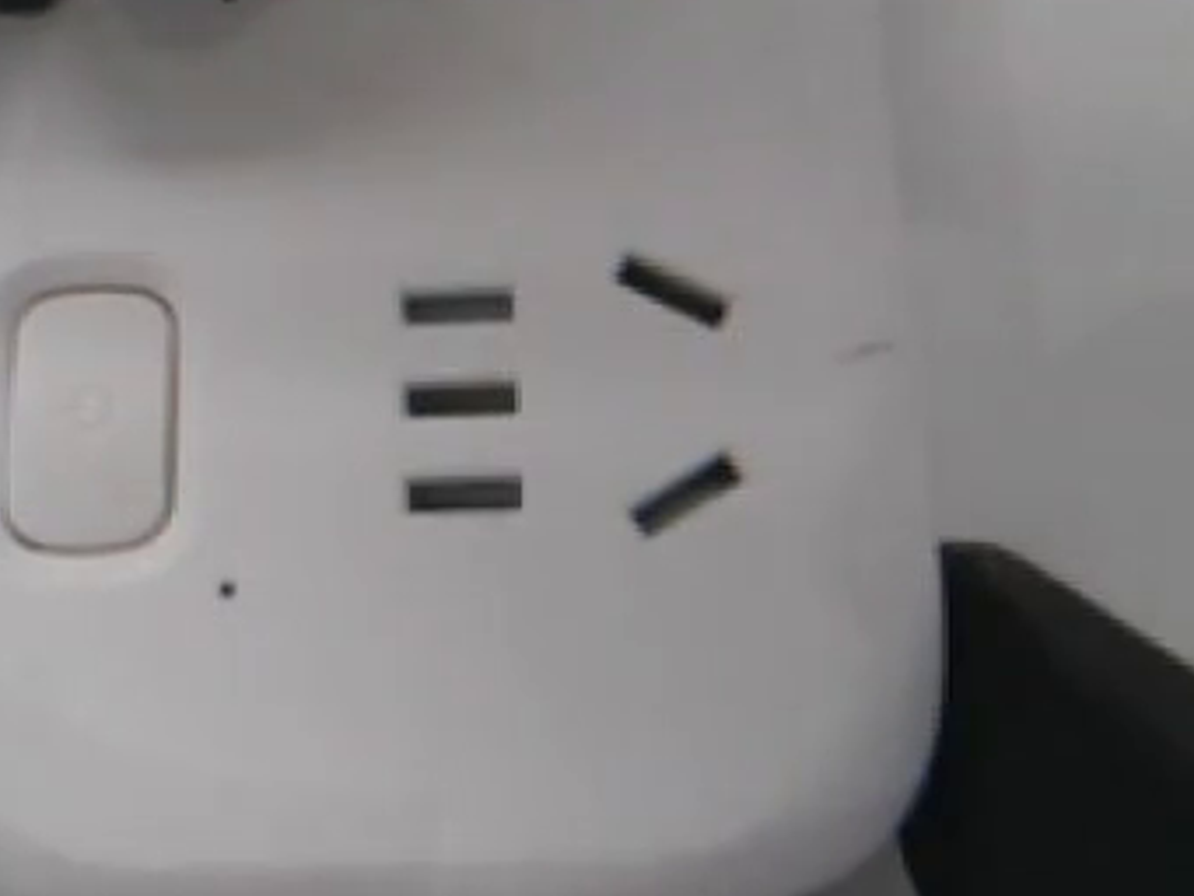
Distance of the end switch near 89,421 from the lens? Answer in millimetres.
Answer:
Roughly 111 millimetres from the viewpoint.
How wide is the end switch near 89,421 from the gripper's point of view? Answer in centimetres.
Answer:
Approximately 1.1 centimetres.
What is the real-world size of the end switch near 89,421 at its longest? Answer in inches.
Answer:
It comes to about 0.7 inches.
